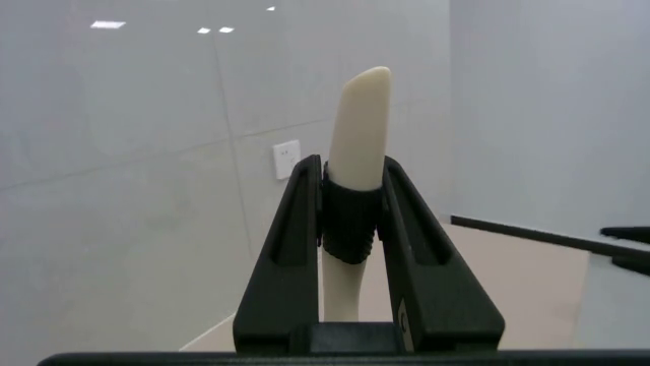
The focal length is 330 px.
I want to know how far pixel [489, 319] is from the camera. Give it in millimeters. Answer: 62 mm
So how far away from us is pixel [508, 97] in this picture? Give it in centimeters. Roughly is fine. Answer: 152 cm
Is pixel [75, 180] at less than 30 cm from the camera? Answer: No
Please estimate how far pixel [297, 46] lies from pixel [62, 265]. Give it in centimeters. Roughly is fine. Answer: 59 cm
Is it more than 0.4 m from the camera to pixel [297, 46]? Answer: Yes
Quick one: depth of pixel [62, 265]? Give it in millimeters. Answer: 448 mm
